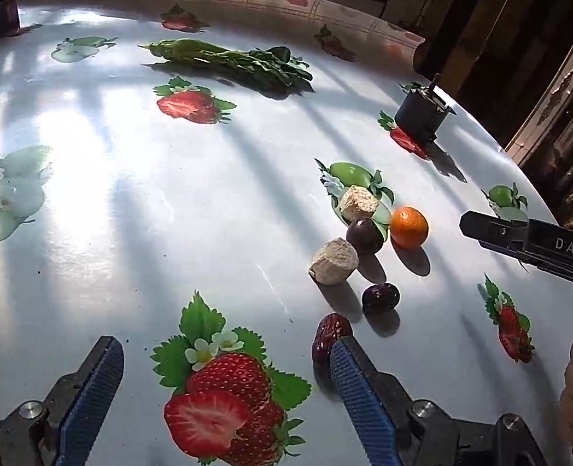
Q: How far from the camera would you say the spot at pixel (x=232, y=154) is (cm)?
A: 25.2 centimeters
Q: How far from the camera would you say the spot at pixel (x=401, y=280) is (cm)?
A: 23.3 centimeters
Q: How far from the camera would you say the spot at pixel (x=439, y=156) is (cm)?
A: 40.2 centimeters
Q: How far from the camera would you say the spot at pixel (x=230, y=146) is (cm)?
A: 25.7 centimeters
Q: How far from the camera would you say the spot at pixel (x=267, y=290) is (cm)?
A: 18.8 centimeters
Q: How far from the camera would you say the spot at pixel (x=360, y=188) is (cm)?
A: 25.4 centimeters
